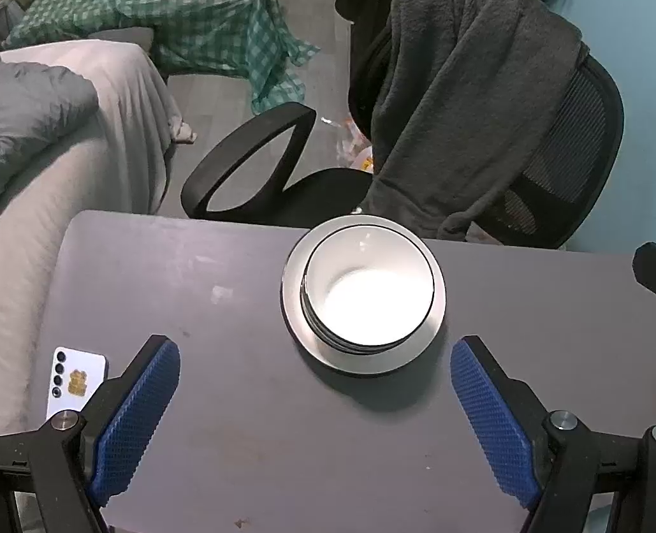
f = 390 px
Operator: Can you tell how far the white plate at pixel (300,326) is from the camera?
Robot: Somewhere near 367 mm.
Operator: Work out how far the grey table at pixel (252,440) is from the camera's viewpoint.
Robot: The grey table at pixel (252,440) sits about 362 mm away.
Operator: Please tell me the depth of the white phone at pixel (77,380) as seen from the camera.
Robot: Depth: 349 mm.
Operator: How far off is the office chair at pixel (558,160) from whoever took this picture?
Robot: 487 mm.
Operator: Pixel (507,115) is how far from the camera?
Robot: Pixel (507,115) sits about 492 mm away.
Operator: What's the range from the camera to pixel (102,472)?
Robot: Estimated at 66 mm.
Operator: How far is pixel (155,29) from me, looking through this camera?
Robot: Maybe 1155 mm.
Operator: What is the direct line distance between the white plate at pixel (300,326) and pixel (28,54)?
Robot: Somewhere around 1226 mm.
